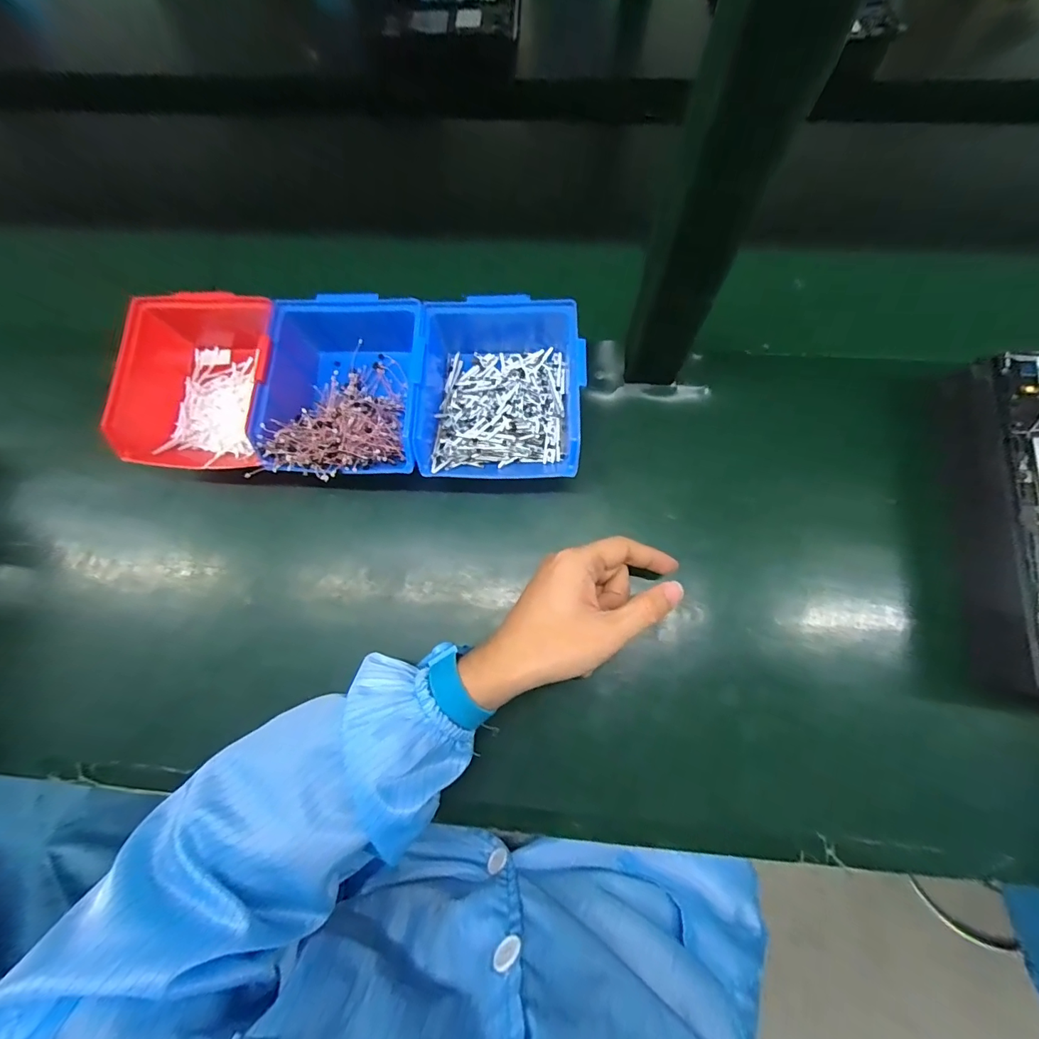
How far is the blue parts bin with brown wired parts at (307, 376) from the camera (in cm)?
37.6
